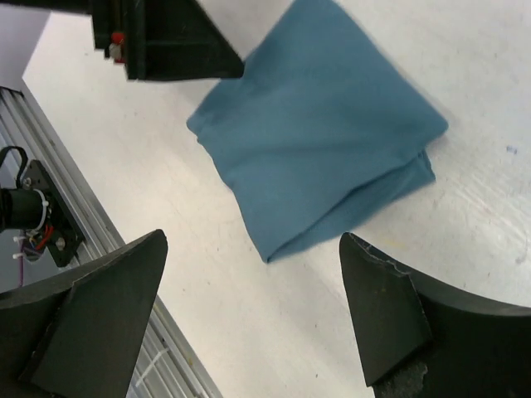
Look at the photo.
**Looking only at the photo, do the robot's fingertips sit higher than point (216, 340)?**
Yes

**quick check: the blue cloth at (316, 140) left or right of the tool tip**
Right

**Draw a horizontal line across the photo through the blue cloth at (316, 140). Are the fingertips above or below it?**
Below

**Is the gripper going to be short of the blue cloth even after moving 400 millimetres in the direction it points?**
No

